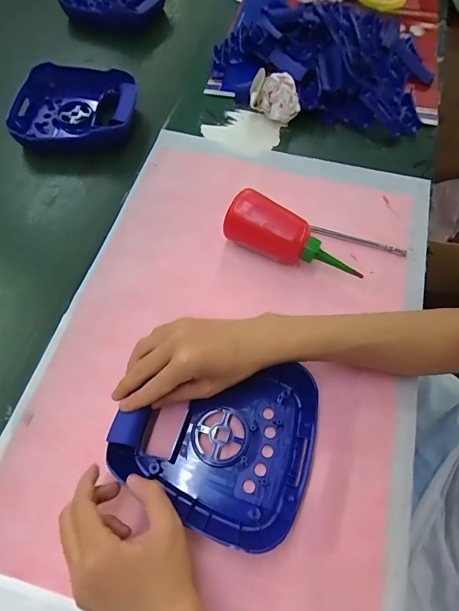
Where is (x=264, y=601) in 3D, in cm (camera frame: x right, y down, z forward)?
(2.9, 24.4, 32.0)

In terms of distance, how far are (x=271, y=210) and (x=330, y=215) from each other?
10.7 cm

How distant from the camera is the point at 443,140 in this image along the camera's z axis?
1222mm

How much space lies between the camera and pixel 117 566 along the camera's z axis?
10.59 inches

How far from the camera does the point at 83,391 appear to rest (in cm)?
40.8

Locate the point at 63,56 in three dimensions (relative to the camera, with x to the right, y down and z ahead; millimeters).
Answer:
(-331, -498, 776)

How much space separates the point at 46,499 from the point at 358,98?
663 mm

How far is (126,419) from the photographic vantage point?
0.357m

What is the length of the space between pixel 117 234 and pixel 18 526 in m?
0.330

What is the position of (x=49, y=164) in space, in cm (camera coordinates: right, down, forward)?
(-27.6, -21.7, 59.6)

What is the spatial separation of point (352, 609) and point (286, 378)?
0.201 m

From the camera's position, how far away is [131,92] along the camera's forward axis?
0.594 meters

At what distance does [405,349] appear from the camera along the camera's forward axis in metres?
0.389

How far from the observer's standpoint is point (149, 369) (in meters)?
0.353

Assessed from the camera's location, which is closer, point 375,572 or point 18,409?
point 375,572

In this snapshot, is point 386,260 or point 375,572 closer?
point 375,572

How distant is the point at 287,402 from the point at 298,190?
0.959 ft

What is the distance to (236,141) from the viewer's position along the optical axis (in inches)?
23.29

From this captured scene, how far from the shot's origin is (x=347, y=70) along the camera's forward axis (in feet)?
2.012

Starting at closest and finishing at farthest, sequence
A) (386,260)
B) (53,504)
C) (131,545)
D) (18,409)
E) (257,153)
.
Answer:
1. (131,545)
2. (53,504)
3. (18,409)
4. (386,260)
5. (257,153)

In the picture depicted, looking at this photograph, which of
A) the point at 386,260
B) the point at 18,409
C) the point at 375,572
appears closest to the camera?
the point at 375,572

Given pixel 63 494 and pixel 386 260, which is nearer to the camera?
pixel 63 494

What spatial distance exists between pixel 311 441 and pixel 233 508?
9.5 cm
